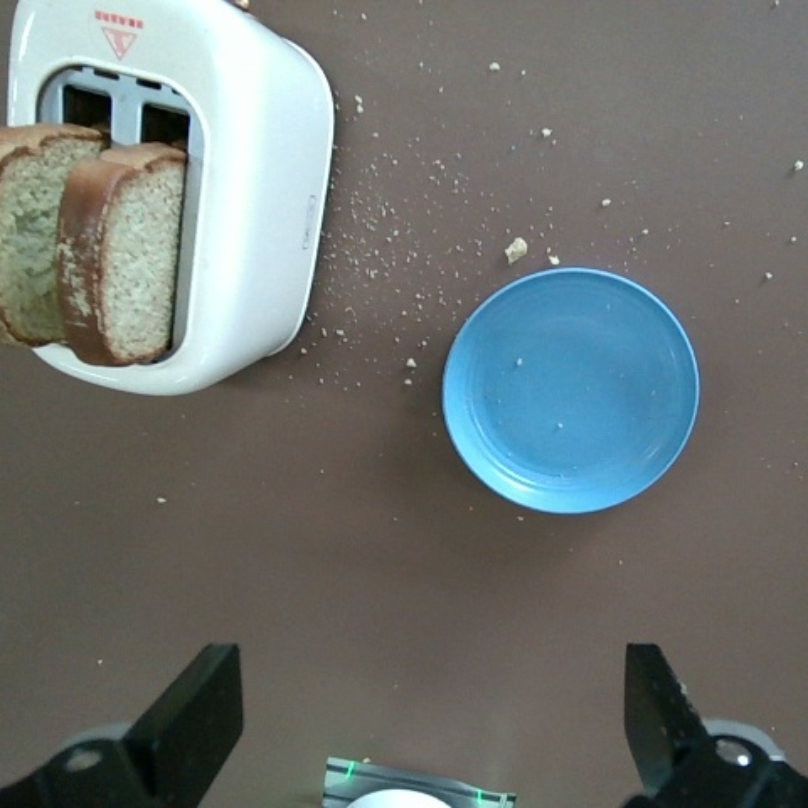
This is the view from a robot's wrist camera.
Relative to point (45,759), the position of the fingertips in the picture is higher.
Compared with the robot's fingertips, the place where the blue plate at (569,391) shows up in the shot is higher.
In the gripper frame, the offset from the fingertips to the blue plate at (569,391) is 3.3 inches right, 1.8 inches up and 14.3 inches forward.
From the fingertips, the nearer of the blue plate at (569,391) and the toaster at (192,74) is the toaster.
